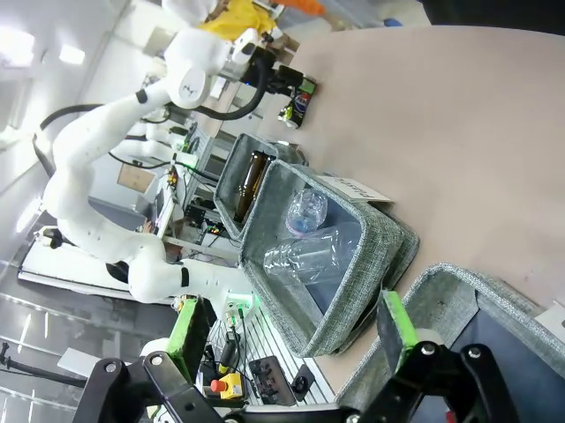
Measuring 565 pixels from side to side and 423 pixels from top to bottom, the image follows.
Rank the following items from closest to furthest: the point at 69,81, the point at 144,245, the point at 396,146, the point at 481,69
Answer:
the point at 481,69, the point at 396,146, the point at 144,245, the point at 69,81

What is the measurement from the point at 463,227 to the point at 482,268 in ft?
0.185

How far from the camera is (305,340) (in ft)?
1.454

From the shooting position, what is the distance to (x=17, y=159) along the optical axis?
2555 mm

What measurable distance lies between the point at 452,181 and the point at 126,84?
4.900 m

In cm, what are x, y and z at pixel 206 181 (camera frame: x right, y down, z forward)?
(-56.1, -26.6, 227.7)

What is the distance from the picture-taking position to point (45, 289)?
2.983 metres

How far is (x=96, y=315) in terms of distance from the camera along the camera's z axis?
127.39 inches

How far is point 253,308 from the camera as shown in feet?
3.219

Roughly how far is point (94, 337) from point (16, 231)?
5.508ft

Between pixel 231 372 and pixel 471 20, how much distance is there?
1.118m

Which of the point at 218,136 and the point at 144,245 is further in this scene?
the point at 218,136

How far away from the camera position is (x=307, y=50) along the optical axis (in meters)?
0.872

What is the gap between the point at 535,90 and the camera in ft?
0.918

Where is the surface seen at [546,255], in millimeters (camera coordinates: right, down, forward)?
(264, 38, 242)

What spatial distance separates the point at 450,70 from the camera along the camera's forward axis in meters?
0.406

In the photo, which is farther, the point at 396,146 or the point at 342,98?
the point at 342,98

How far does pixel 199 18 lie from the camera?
1866 millimetres

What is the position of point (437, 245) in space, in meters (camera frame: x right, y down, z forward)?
(0.192, 0.035, 0.368)

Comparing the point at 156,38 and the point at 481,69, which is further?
the point at 156,38

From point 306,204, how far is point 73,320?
364.4 centimetres

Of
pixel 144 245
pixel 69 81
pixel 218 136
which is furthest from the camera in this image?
pixel 69 81

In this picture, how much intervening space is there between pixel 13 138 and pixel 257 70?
3.140 meters
